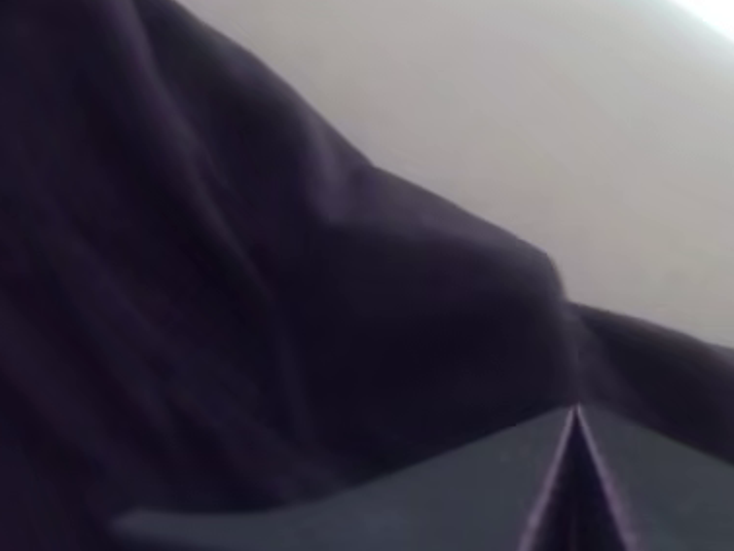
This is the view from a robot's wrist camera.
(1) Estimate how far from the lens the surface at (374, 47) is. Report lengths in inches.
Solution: 10.5
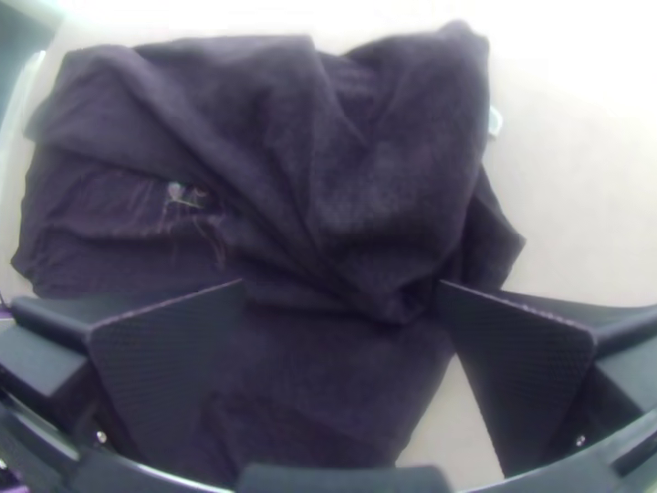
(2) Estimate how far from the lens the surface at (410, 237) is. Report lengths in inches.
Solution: 4.7
